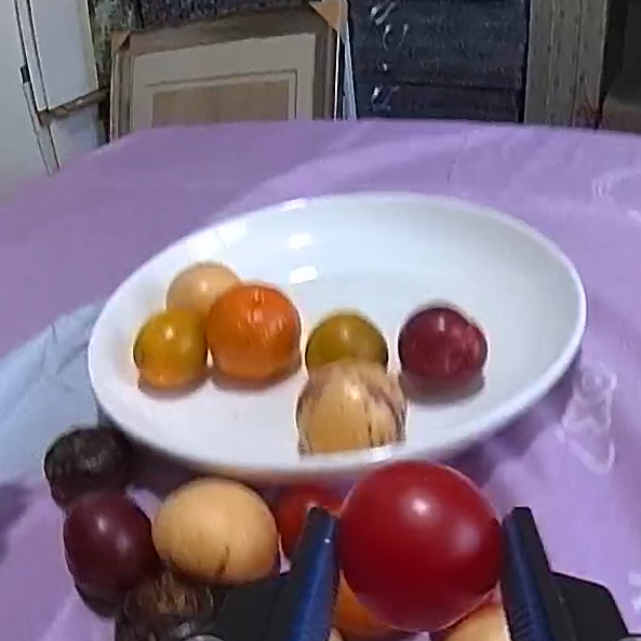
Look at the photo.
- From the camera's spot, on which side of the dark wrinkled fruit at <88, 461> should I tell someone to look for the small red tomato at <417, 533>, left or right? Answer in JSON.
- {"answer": "right"}
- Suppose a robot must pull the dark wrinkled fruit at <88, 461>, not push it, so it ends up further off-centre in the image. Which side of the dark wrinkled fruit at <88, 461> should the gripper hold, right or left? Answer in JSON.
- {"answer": "left"}
